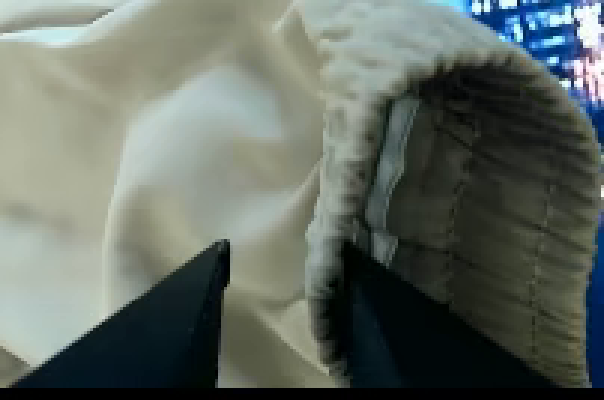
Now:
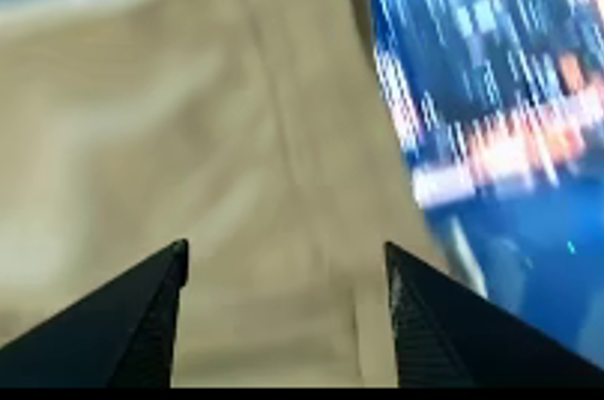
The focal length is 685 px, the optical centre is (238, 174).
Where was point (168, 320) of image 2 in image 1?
on the gripper
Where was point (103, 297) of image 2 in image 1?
on the gripper
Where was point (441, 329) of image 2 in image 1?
on the gripper
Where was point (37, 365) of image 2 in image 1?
on the gripper
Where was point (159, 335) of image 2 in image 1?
on the gripper
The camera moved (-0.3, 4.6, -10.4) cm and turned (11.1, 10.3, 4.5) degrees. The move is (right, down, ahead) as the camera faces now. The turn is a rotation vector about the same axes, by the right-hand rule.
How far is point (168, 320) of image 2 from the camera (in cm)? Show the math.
Same point in image 1: it moves with the camera, so can't triangulate
Estimated depth ≈ 15.6 cm
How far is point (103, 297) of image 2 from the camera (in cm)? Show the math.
Same point in image 1: it moves with the camera, so can't triangulate
Estimated depth ≈ 13.7 cm
